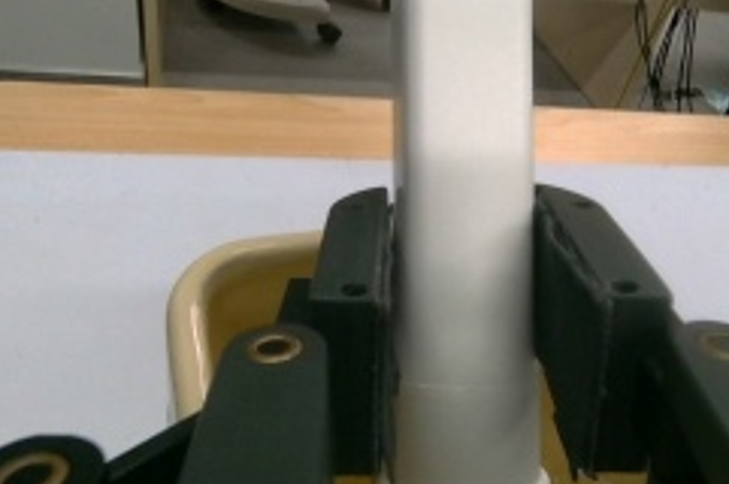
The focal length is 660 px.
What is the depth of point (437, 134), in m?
0.09
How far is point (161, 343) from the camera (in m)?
0.24
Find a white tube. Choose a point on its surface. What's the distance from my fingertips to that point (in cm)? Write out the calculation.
Where the fingertips would meet: at (450, 249), depth ≈ 11.4 cm
White tube: at (461, 470), depth ≈ 9.5 cm
Ahead = object depth - fingertip depth = 9.5 - 11.4 = -1.9 cm
Right of the fingertips ≈ 0.0 cm
Down from the fingertips ≈ 3.1 cm
Total distance = √(ahead² + right² + down²) = √((-1.9)² + 0.0² + 3.1²) = 3.6 cm
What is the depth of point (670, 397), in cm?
7.0
